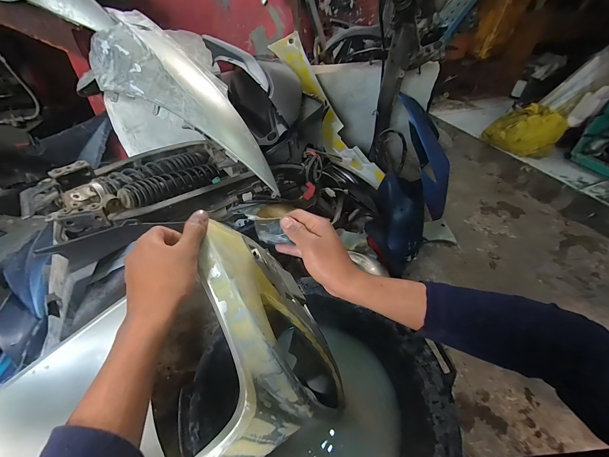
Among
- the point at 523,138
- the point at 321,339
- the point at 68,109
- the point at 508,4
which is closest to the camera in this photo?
the point at 321,339

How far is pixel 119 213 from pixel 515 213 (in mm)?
1398

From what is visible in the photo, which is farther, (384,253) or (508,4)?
(508,4)

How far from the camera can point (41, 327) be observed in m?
0.657

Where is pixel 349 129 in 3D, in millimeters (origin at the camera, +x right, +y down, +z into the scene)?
(194, -431, 1164)

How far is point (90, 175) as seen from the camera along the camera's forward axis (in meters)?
0.580

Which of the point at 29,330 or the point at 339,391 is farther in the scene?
the point at 29,330

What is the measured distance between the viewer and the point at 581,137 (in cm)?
114.1

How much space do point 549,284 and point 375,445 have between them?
80.5 cm

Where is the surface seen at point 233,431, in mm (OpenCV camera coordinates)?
(-91, 260, 343)

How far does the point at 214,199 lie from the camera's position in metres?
0.595

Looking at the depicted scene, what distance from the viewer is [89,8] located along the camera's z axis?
0.660m

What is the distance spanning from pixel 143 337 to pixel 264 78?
0.575 meters

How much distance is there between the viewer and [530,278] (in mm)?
906

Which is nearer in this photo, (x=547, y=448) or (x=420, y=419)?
(x=420, y=419)

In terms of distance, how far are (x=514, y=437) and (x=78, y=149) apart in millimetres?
1469

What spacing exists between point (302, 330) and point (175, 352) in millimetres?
474

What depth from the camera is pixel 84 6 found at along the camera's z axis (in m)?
0.659

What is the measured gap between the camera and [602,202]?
44.10 inches

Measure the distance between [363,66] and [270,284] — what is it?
0.963 m

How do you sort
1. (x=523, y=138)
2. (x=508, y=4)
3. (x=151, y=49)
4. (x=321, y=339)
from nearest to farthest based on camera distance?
(x=321, y=339)
(x=151, y=49)
(x=523, y=138)
(x=508, y=4)

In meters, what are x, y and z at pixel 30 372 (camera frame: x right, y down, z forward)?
(-0.511, 0.268, 0.500)

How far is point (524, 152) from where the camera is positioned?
1.261m
